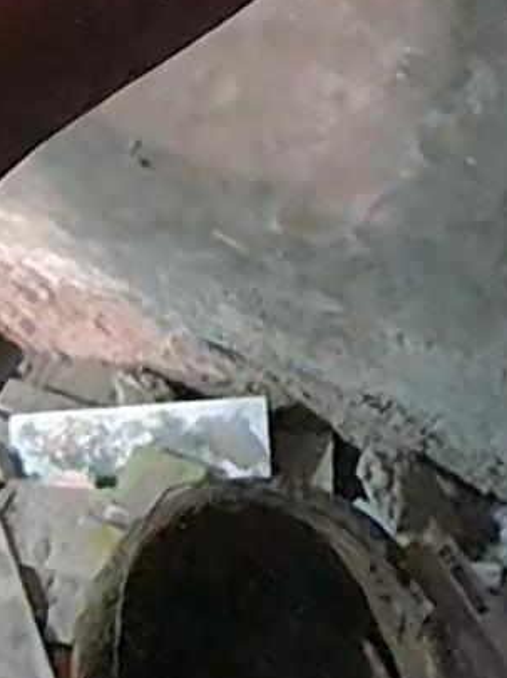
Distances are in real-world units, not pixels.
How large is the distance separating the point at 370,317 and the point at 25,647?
0.41 metres

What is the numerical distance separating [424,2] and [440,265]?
8.57 inches

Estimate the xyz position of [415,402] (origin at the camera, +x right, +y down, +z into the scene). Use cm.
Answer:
(12.8, 4.9, 87.5)

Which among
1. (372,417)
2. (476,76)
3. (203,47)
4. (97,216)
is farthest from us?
(372,417)

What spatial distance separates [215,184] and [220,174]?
0.045 ft

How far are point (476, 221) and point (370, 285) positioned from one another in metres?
0.12

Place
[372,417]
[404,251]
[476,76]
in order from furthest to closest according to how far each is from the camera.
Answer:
[372,417] > [404,251] > [476,76]

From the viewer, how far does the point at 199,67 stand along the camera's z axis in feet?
2.09

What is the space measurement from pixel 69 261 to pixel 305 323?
0.22m

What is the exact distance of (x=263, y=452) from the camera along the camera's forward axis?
0.95m

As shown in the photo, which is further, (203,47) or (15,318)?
(15,318)

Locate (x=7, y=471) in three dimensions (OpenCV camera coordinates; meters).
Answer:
(-0.230, 0.122, 1.049)

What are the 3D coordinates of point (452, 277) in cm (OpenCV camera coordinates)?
(12.9, -4.0, 71.1)

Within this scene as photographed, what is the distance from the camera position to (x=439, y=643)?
0.76 meters

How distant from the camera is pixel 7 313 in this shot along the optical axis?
1.09m

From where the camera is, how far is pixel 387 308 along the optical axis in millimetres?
772

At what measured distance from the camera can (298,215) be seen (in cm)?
72.2

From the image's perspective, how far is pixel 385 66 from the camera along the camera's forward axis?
22.59 inches

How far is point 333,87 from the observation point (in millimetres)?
602

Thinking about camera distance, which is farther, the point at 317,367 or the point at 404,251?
the point at 317,367

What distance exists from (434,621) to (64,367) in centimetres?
49.5

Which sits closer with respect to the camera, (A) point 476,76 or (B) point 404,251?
(A) point 476,76

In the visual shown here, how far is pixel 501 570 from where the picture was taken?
942 millimetres
